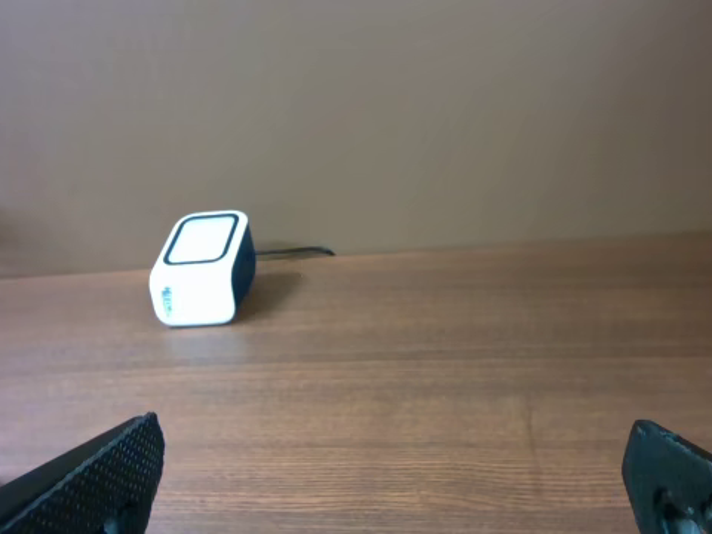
Depth to the surface at (319, 269), please. 61.6 cm
What's the distance to the surface at (292, 331) from the camera position? 49.1 cm
So is the surface at (370, 457) further from the camera than 50 cm, would you say? no
What's the difference between how far the surface at (230, 340) is and how far the surface at (528, 499) is from the camera? 21.1 cm
Measure the straight-line distance from the surface at (230, 340) to the surface at (292, 331). 6.3 cm
How far would I have to move to get from the surface at (665, 242) to the surface at (319, 269) in a straight line? 42.9 cm
What depth would a depth sensor at the camera report for the surface at (559, 373)? 37.9 cm
Say the depth of the surface at (665, 242). 56.0 cm
